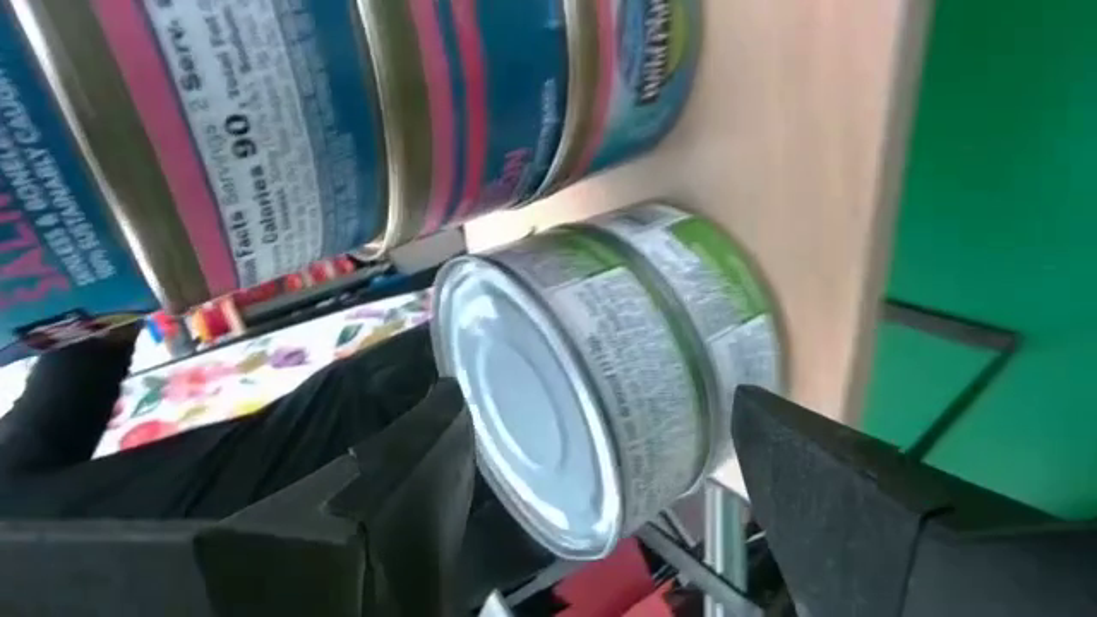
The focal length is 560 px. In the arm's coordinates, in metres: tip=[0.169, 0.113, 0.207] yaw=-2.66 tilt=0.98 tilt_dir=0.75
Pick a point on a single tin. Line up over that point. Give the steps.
Single tin: at (599, 395)
Going straight down, the gripper lands at: (794, 311)
Error right in the picture ~ -0.009 m
Error up in the picture ~ -0.006 m
Picture right, in the arm's axes = (cos(yaw), sin(yaw)) = (cos(-2.66), sin(-2.66)) = (-0.886, -0.463)
Picture up, in the arm's axes = (-sin(yaw), cos(yaw)) = (0.463, -0.886)
Move = error right * picture right + error up * picture up = -0.009 * (-0.886, -0.463) + (-0.006) * (0.463, -0.886) = (0.005, 0.009) m
Goal = tip + move = (0.169, 0.113) + (0.005, 0.009) = (0.174, 0.122) m
Length of the move = sqrt(0.005**2 + 0.009**2) = 0.010 m
Lined up to begin with (within 0.02 m)? 0.010 < 0.02, so yes
